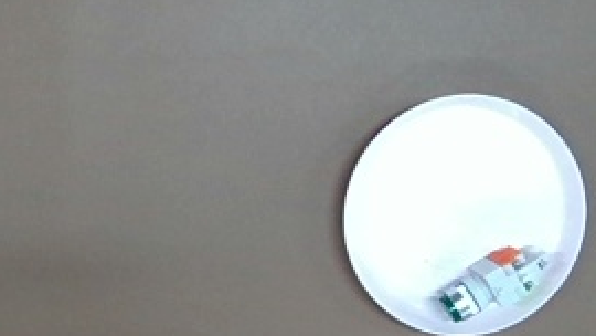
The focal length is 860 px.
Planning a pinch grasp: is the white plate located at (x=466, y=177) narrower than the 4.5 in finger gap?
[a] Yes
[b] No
[b] No
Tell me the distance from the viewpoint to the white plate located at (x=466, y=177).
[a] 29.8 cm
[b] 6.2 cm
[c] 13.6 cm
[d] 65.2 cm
[d] 65.2 cm
